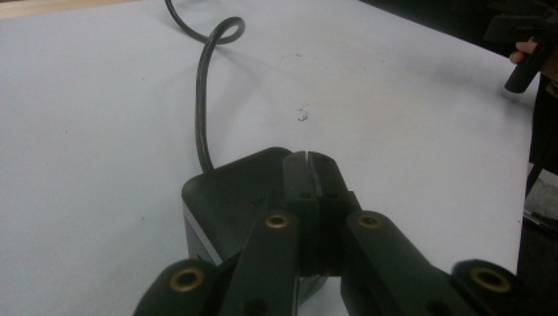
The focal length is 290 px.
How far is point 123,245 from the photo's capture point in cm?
15.4

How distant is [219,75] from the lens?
28.9 cm

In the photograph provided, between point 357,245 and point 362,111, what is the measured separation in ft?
0.81

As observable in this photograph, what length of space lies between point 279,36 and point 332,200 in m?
0.35

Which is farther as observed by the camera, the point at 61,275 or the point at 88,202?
the point at 88,202

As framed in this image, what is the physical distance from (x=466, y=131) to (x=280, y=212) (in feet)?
1.00

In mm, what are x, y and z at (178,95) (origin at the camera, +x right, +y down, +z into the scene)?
(-89, -55, 254)

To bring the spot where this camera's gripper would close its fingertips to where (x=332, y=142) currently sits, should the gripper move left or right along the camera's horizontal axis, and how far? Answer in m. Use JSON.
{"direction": "right", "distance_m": 0.036}

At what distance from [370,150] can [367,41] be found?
0.26 meters

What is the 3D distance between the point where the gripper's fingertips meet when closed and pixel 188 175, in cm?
10.8

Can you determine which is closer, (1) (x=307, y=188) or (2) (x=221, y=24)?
(1) (x=307, y=188)

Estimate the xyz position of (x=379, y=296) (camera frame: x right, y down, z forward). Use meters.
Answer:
(0.019, 0.026, 0.054)

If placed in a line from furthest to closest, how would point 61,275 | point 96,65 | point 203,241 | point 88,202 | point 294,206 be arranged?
1. point 96,65
2. point 88,202
3. point 61,275
4. point 203,241
5. point 294,206

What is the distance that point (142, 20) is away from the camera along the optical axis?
0.34 meters

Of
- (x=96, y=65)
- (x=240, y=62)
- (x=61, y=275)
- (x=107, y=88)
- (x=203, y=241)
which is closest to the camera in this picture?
(x=203, y=241)

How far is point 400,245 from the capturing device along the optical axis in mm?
62

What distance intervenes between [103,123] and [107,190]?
0.07 m

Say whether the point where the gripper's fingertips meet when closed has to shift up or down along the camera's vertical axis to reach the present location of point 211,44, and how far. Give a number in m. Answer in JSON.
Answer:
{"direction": "up", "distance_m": 0.091}

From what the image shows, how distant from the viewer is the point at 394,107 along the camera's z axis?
0.31 meters

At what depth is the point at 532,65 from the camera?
13.29 inches

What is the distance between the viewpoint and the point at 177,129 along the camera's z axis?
0.732ft

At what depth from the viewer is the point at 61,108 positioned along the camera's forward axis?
217 millimetres

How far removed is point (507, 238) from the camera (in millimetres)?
207

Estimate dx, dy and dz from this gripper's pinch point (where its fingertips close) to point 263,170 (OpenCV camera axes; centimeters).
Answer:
(-1.7, -0.1, 1.8)

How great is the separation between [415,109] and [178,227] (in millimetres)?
272

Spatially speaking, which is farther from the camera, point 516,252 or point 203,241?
point 516,252

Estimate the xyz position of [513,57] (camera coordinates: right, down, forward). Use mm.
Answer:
(288, -122, 345)
